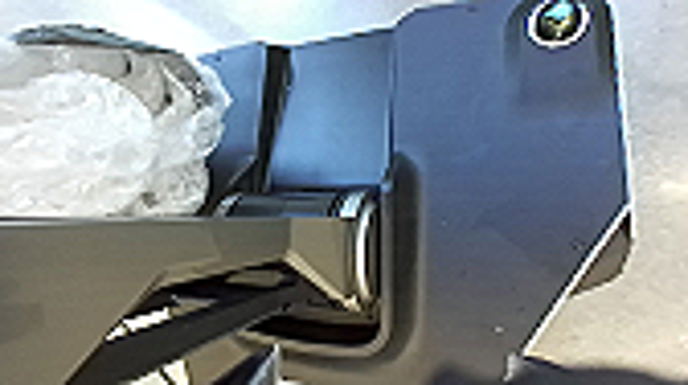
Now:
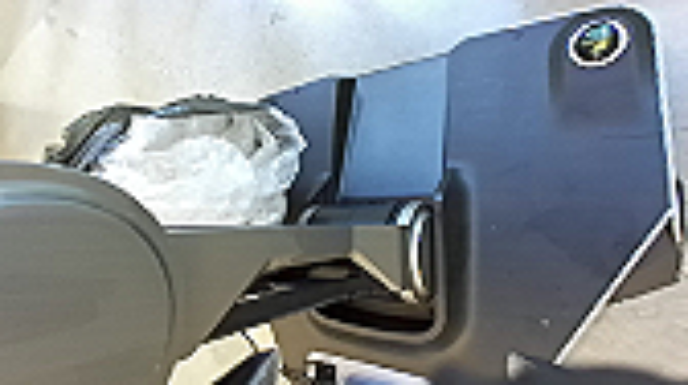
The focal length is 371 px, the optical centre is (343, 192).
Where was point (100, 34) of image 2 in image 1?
out of view
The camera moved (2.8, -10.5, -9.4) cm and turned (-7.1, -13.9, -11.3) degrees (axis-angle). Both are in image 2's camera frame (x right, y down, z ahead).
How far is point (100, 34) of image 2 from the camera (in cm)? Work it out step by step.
Same point in image 1: out of view, so can't triangulate
Estimated depth ~ 168.6 cm
